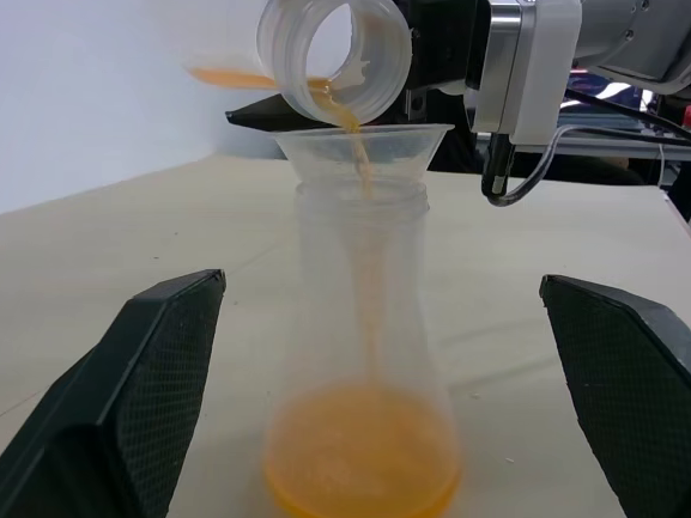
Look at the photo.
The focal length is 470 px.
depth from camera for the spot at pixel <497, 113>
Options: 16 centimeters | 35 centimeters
16 centimeters
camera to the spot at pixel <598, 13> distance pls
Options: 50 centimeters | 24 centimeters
24 centimeters
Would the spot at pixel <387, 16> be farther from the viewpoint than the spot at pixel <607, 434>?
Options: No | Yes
Yes
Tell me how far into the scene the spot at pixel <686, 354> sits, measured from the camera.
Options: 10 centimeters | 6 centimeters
6 centimeters
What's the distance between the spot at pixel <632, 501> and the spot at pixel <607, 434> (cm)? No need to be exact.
1 centimeter
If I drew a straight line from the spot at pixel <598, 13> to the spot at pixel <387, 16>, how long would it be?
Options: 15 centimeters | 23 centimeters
15 centimeters
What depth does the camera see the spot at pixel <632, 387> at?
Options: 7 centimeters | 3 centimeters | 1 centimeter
7 centimeters
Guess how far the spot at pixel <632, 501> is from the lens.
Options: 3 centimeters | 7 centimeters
7 centimeters
